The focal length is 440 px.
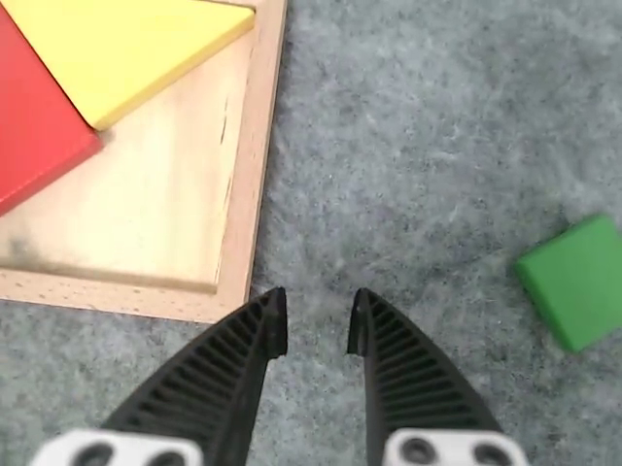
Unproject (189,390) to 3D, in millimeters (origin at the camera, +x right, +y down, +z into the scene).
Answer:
(-23, 33, 89)

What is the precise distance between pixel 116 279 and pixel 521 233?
0.489 ft

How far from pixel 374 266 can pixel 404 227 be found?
1.8 centimetres

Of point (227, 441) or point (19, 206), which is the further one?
point (19, 206)

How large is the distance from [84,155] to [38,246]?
0.119 ft

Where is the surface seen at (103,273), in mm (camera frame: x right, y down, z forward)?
(-72, 16, 158)

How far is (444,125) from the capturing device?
0.167 m

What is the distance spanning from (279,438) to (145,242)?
0.279ft

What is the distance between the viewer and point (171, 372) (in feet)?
0.303

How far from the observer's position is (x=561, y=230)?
0.166m

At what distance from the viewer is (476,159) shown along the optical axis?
6.57 inches

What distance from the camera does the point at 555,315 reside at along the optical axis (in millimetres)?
155

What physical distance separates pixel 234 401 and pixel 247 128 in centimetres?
9.7

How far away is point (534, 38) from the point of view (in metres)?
0.171

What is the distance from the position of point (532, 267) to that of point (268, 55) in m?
0.120

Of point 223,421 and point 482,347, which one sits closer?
point 223,421

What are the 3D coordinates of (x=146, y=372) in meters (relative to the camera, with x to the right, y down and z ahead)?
(-0.057, 0.051, 0.158)

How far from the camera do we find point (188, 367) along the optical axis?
0.307 feet

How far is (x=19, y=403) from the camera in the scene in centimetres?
15.6

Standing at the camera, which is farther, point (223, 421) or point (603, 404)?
point (603, 404)

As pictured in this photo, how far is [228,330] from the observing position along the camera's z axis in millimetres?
107
